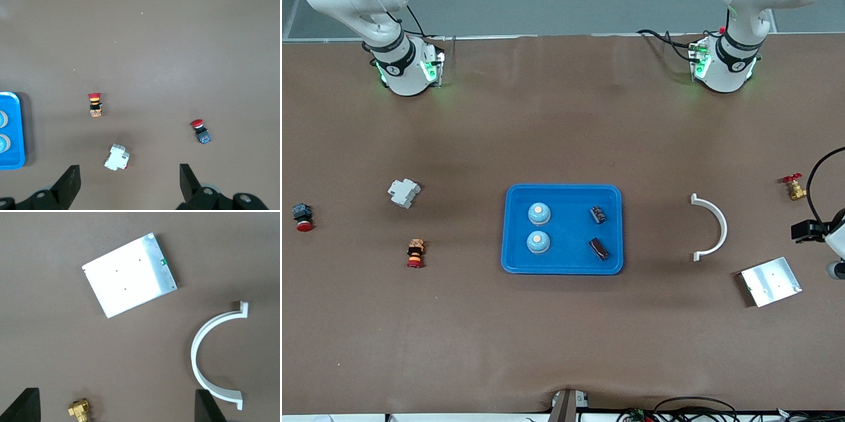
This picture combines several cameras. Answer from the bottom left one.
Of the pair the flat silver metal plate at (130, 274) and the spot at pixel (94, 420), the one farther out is the spot at pixel (94, 420).
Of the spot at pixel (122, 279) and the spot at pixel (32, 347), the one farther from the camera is the spot at pixel (32, 347).
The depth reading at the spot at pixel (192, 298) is 462 mm.
